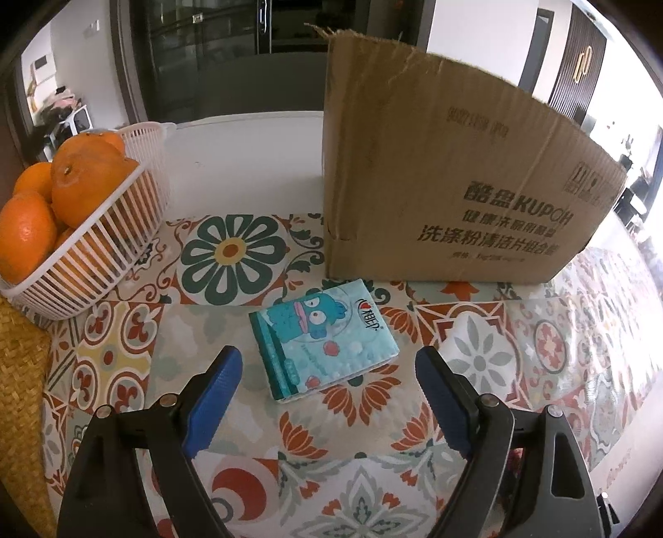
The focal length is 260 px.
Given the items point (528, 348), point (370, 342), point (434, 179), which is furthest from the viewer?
point (528, 348)

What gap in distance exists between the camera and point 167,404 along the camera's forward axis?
0.07m

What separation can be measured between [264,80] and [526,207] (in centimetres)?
46.7

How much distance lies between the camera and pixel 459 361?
155 mm

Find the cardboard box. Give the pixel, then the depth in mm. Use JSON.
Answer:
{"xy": [455, 174], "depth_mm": 103}

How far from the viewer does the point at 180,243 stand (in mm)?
200

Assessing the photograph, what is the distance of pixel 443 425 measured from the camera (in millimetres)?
77

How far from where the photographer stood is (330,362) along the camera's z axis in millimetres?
127

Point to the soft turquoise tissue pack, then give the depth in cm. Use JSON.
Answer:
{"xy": [323, 341], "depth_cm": 13.1}

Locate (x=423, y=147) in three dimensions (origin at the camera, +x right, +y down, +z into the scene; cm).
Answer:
(4.1, -5.8, 9.3)

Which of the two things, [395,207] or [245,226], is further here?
[245,226]

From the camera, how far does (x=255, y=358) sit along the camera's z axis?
0.495 feet

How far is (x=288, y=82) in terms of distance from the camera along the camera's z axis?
0.36 m

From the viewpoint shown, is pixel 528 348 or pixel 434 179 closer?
pixel 434 179

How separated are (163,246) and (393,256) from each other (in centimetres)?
19.8

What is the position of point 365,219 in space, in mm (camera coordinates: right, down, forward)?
(19, -32, 131)

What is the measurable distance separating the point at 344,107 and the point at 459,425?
0.399 ft

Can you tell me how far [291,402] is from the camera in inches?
5.40

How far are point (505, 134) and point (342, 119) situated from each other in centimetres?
7.5
